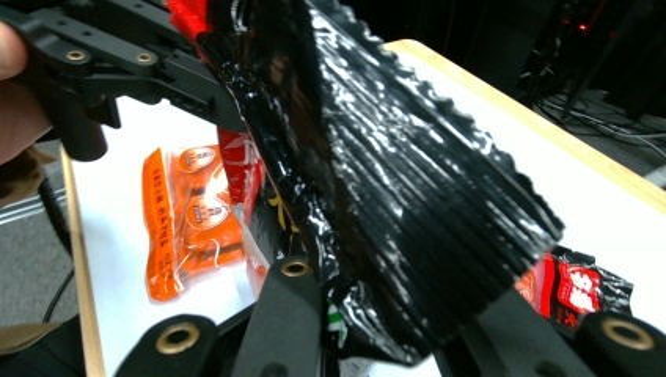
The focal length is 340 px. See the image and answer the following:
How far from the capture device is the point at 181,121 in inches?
16.47

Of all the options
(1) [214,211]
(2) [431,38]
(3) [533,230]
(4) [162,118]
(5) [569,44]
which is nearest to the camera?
(3) [533,230]

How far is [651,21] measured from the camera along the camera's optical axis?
1.538 meters

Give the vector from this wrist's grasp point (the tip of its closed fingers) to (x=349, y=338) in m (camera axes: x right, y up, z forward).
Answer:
(-0.006, -0.021, -0.050)

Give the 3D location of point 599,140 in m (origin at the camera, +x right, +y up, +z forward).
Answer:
(1.242, 0.223, 1.577)

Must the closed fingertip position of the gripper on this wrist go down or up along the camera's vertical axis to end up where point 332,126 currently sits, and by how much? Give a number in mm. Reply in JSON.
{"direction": "up", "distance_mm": 18}

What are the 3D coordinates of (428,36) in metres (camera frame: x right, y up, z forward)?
(0.410, 0.649, 1.457)

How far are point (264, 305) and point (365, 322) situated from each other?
0.066 ft

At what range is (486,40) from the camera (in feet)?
4.661

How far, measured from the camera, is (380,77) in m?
0.062

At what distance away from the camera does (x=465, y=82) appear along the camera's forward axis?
0.534 m

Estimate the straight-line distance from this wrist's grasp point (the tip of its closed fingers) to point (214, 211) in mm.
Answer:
216

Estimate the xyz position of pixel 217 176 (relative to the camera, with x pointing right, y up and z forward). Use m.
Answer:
(-0.107, 0.011, 0.320)

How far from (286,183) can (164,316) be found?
23.7cm

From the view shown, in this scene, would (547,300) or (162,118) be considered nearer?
(547,300)

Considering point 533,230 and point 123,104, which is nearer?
point 533,230

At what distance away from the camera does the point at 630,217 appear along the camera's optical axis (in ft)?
1.143

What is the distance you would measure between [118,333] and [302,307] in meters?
0.248

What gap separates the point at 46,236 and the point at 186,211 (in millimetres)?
1107

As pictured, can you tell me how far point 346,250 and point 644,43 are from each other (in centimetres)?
220.8

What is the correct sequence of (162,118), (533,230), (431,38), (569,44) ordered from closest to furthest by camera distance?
(533,230) < (162,118) < (431,38) < (569,44)

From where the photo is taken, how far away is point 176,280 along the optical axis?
26.3cm

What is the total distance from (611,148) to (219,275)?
1873 mm

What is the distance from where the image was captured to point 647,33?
1.563 metres

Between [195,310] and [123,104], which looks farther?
[123,104]

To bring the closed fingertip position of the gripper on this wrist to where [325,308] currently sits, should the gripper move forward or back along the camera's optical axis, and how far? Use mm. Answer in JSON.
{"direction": "back", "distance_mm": 45}

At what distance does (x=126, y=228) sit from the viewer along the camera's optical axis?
0.309 m
